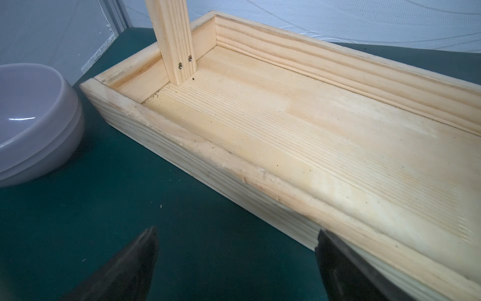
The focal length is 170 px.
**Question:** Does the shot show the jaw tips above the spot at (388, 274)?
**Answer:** yes

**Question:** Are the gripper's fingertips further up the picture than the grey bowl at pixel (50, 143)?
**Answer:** no

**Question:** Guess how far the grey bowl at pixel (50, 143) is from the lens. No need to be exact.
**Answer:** 14 centimeters

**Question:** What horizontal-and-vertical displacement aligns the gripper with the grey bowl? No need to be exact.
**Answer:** 16 centimeters to the left / 3 centimeters up

